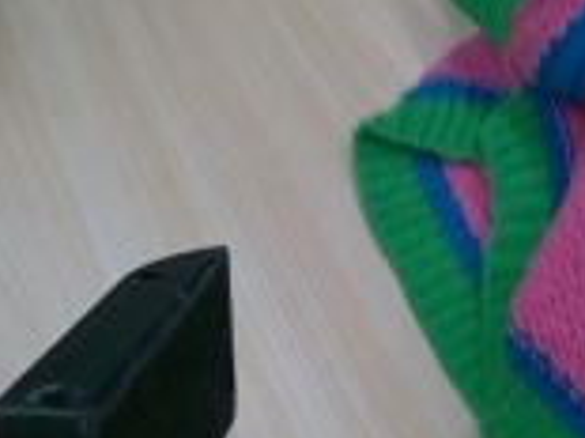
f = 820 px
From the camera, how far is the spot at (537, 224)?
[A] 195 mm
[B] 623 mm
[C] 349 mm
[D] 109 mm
[A]
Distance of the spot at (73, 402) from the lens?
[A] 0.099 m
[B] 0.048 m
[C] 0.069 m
[C]
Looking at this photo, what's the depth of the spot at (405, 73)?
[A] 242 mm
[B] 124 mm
[A]
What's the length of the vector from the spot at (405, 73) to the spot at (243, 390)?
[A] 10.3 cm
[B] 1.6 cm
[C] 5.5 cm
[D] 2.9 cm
[A]
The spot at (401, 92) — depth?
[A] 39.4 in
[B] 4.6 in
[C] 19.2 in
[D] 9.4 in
[D]
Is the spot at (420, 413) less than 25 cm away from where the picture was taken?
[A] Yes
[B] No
[A]
